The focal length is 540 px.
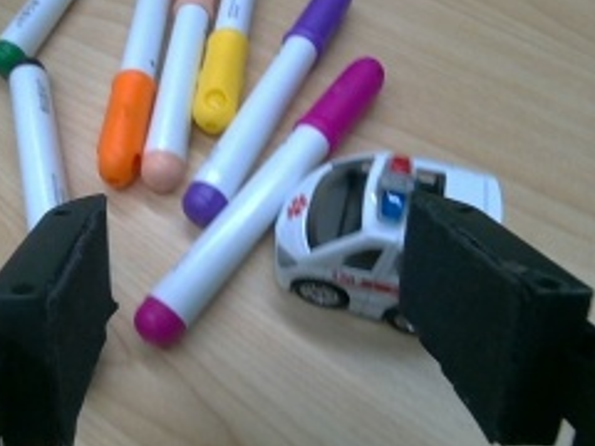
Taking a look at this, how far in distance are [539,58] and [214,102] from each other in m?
0.14

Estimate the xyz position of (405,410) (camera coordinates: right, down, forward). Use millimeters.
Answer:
(29, 52, 160)

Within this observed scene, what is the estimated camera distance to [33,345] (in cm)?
6.5

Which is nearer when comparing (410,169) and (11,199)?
(410,169)

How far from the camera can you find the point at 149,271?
0.17 m

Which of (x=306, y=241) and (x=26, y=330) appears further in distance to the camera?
(x=306, y=241)

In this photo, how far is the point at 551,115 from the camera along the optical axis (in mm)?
225

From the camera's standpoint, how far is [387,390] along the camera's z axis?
16.2 centimetres

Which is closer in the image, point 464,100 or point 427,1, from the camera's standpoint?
point 464,100

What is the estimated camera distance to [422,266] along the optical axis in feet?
0.32

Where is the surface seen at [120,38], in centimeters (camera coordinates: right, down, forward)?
(-7.9, -8.3, 22.8)

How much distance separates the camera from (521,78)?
0.24 meters

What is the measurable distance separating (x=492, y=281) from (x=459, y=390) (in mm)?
20

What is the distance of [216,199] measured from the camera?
6.91 inches

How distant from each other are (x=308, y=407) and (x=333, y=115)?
0.10 meters

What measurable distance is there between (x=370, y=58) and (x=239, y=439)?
14.6 centimetres

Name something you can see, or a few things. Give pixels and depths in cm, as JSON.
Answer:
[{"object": "magenta marker", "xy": [261, 199], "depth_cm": 17.4}, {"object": "toy car", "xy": [380, 226], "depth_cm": 14.4}]

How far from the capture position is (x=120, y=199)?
185 millimetres
